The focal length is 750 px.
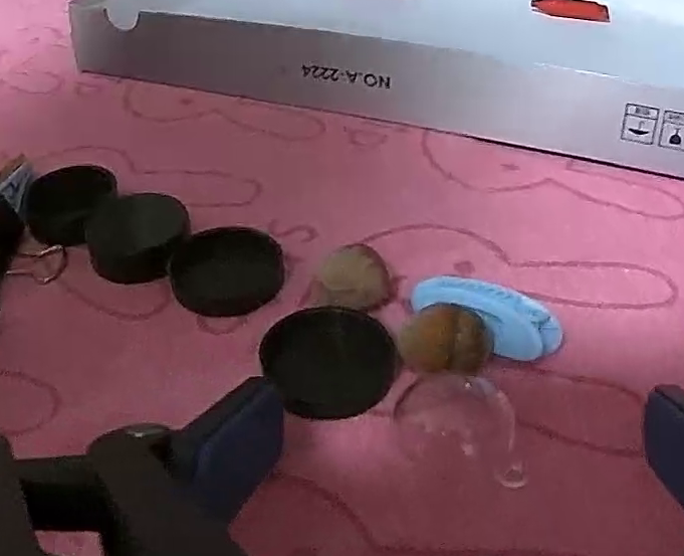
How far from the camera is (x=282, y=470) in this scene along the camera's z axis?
0.166 meters

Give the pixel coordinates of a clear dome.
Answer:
(459, 419)

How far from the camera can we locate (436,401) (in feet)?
0.589

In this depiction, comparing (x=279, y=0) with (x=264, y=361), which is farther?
(x=279, y=0)

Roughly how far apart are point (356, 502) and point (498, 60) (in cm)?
17.3

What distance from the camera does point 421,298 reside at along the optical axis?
0.194 meters

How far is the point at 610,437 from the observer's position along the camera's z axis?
16.7 cm

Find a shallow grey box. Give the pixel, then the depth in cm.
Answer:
(397, 82), 28.3 cm

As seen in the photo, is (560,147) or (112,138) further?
(112,138)

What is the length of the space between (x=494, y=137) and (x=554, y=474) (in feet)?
0.509

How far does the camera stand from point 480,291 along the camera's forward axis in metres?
0.189

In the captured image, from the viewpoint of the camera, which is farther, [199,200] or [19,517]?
[199,200]

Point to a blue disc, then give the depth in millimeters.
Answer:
[494, 320], 181 millimeters

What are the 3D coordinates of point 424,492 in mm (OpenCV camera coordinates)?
(17, 47, 159)

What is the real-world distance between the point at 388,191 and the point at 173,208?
0.074 m

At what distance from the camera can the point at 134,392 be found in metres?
0.185

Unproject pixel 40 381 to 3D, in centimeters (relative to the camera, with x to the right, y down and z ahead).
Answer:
(-8.1, 2.8, 18.8)

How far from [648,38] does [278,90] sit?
21.4 centimetres

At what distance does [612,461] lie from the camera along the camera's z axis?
0.530 ft

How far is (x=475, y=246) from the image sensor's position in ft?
0.756
